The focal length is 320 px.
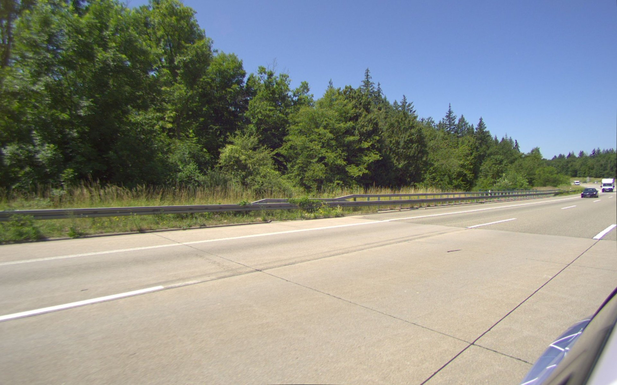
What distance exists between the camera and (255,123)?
3574cm

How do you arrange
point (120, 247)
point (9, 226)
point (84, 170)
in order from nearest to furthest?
1. point (120, 247)
2. point (9, 226)
3. point (84, 170)

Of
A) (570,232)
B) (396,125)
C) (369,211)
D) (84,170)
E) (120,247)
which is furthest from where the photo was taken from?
(396,125)

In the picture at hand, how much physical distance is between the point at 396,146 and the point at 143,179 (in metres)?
30.3

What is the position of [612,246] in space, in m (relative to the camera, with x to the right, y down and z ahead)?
(8.05, 1.46, 8.32)

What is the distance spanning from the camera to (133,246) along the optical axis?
8.61 metres

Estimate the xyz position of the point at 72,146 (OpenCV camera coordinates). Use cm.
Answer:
(-1067, -187, 1466)

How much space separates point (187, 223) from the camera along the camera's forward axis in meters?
12.7

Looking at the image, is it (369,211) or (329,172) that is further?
(329,172)

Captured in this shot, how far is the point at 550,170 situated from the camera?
3062 inches

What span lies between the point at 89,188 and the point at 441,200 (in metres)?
25.0

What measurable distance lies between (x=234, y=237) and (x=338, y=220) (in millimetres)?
6657

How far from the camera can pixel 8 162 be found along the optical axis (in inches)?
546

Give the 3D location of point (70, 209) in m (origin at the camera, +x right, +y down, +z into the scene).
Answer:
(-7.84, 0.68, 10.70)

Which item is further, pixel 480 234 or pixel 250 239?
pixel 480 234

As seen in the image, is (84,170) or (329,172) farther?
(329,172)

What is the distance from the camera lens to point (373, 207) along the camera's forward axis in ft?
73.3

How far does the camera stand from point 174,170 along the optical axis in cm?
2181

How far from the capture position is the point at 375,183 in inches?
1250

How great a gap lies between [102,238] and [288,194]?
11998 millimetres

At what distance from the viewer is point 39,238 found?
9330mm

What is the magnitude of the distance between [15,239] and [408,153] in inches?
1400

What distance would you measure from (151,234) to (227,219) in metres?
3.38
